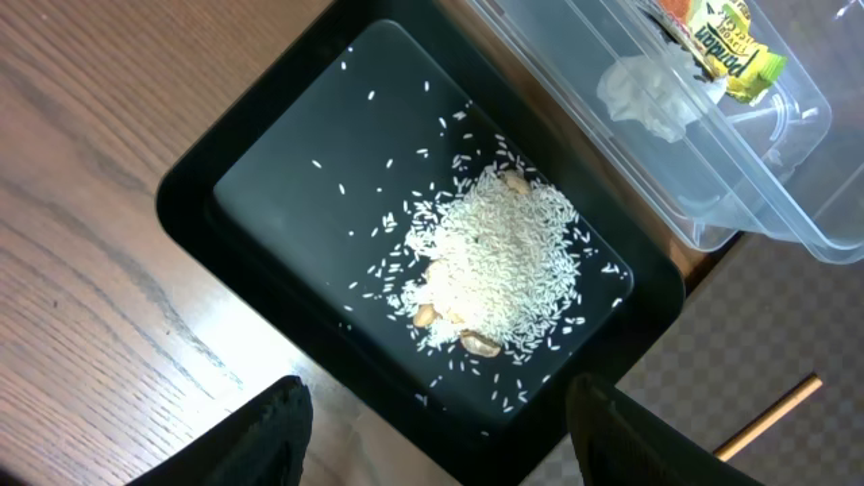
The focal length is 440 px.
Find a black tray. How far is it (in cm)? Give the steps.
Pixel: (257, 211)
Edges: (313, 358), (540, 123)
Size in the image = √((540 - 313)² + (358 - 123)²) = 327 px
Real size ≈ 20.2 cm
Depth = focal length · real size / size in the image = 440 · 20.2 / 327 = 27.2 cm
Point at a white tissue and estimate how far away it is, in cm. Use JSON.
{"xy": [643, 96], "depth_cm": 24.0}
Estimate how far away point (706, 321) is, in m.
0.31
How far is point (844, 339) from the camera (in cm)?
33.1
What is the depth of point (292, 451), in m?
0.09
